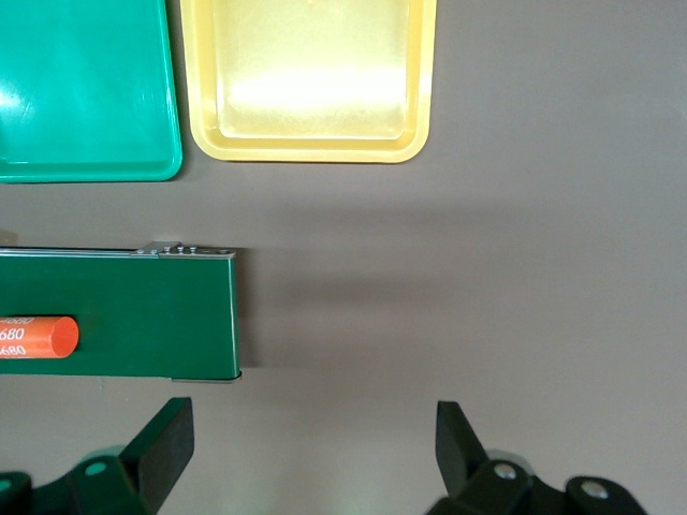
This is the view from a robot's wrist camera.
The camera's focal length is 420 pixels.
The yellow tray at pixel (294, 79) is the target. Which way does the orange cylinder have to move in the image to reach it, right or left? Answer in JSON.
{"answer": "right"}
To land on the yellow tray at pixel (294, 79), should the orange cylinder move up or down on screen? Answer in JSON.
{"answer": "up"}
